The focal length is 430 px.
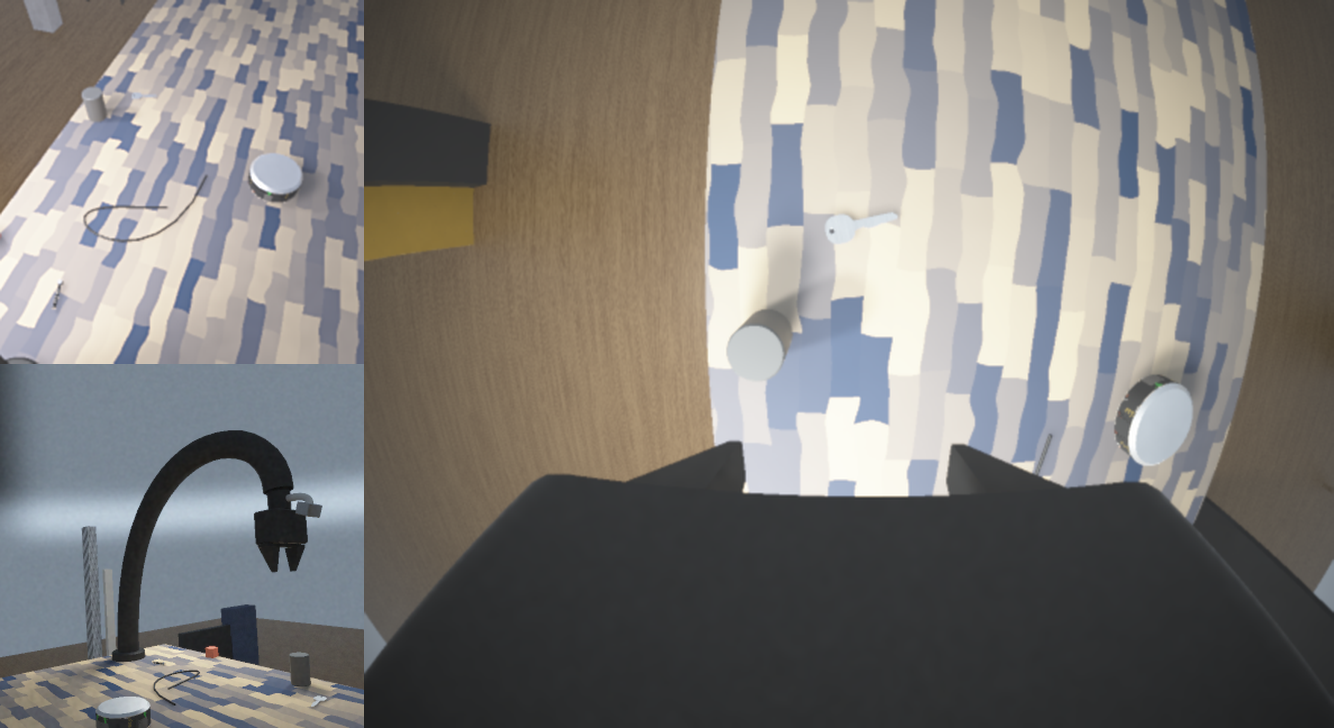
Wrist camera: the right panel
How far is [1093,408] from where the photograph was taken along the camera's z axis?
1.169 ft

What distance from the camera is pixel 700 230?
102.0cm

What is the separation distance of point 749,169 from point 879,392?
19.8 cm

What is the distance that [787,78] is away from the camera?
0.270m

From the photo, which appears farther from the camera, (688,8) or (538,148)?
(538,148)

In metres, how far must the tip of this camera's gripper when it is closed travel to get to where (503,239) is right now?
1.423

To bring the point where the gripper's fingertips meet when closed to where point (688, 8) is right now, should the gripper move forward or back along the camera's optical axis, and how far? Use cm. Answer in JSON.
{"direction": "forward", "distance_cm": 72.5}

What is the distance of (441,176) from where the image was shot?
719 millimetres

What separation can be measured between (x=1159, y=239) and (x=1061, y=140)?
0.131m

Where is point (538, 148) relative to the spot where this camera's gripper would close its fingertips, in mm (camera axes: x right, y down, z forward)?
(-892, -647, 807)

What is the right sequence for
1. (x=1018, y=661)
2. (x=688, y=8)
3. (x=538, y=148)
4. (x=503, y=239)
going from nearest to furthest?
(x=1018, y=661)
(x=688, y=8)
(x=538, y=148)
(x=503, y=239)

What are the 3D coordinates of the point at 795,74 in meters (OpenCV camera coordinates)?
(-0.040, -0.213, 0.269)

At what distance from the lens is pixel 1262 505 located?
1443 mm

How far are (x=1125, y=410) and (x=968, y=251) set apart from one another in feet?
0.691

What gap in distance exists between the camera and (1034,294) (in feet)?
1.064

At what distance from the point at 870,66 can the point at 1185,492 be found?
55.8 cm

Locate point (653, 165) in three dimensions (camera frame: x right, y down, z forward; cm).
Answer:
(-50.8, -51.2, 96.3)

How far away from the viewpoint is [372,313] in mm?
996

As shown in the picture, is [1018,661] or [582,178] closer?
[1018,661]

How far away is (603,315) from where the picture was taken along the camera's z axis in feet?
3.509

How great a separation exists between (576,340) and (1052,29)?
4.210 feet

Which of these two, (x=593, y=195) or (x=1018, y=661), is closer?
(x=1018, y=661)

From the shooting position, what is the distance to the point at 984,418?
1.160ft

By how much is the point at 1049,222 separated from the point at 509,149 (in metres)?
1.418

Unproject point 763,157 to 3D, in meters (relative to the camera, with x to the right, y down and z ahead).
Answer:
(-0.062, -0.151, 0.287)

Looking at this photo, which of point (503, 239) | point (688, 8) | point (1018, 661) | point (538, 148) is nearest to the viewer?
point (1018, 661)
